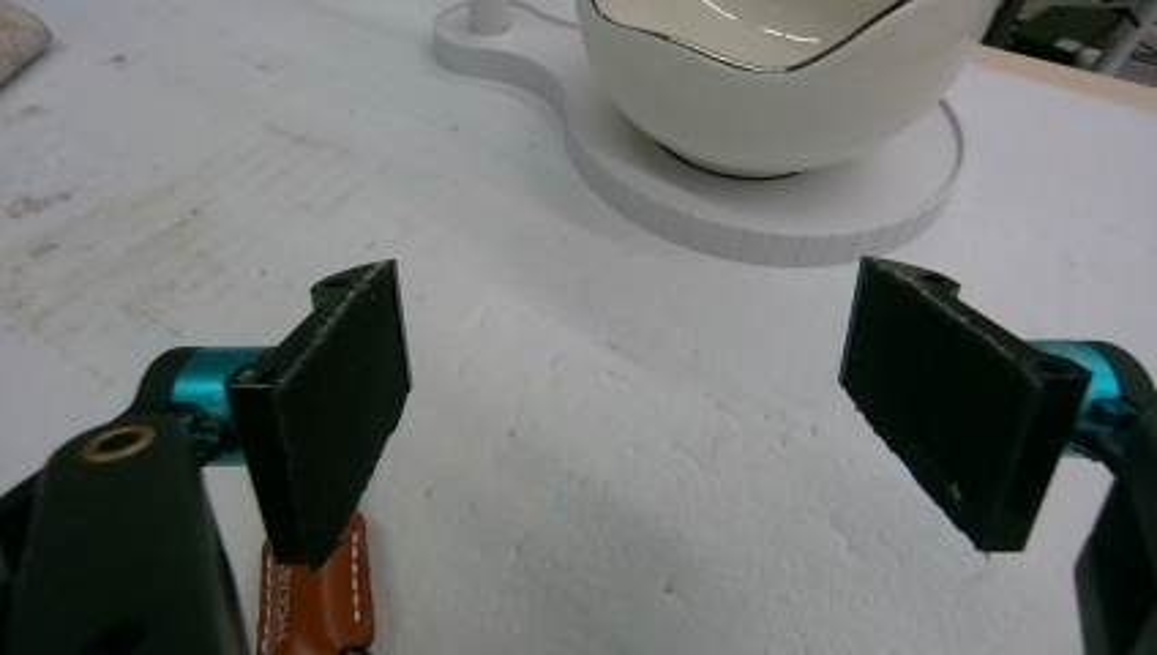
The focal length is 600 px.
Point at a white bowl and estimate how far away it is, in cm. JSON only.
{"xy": [768, 85], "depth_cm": 16.7}
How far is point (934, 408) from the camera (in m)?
0.086
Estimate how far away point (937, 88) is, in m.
0.181
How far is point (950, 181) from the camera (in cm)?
22.9
